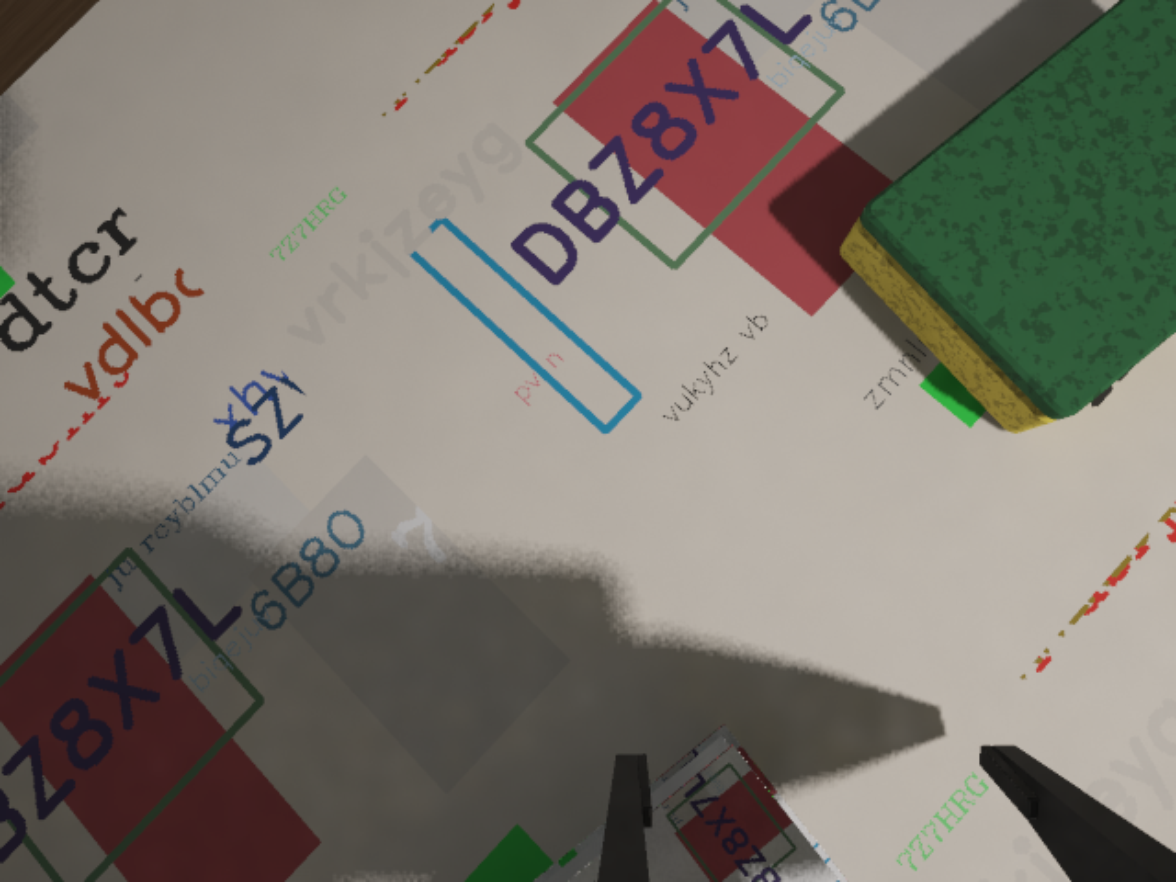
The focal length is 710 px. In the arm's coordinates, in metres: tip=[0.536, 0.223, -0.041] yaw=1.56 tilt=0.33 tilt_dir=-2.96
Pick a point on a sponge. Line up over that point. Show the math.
Sponge: pixel (1042, 226)
Going straight down, the gripper lands at: (797, 740)
Gap right in the image ≈ 0.055 m
Gap up in the image ≈ 0.112 m
Image right, in the arm's axes = (cos(yaw), sin(yaw)) = (cos(1.56), sin(1.56)) = (0.011, 1.000)
Image up, in the arm's axes = (-sin(yaw), cos(yaw)) = (-1.000, 0.011)
Move = gap right × image right + gap up × image up = 0.055 × (0.011, 1.000) + 0.112 × (-1.000, 0.011) = (-0.111, 0.056) m
Goal = tip + move = (0.536, 0.223) + (-0.111, 0.056) = (0.425, 0.279) m
Distance to move = √((-0.111)² + 0.056²) = 0.124 m
Lined up to begin with (within 0.02 m)? 0.124 ≥ 0.02, so no
